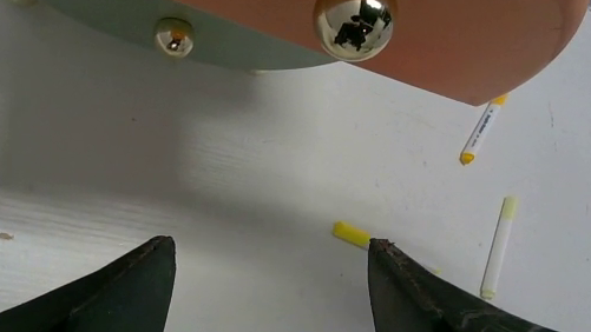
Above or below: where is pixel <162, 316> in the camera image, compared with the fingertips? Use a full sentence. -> Pixel <162, 316> appears below the fingertips in the camera image.
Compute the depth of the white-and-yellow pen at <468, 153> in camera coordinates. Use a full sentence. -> The white-and-yellow pen at <468, 153> appears at a camera distance of 0.484 meters.
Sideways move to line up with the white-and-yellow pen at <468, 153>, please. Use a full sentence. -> The off-center distance of the white-and-yellow pen at <468, 153> from the gripper centerline is 0.195 meters right.
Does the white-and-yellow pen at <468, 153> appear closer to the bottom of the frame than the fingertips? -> No.
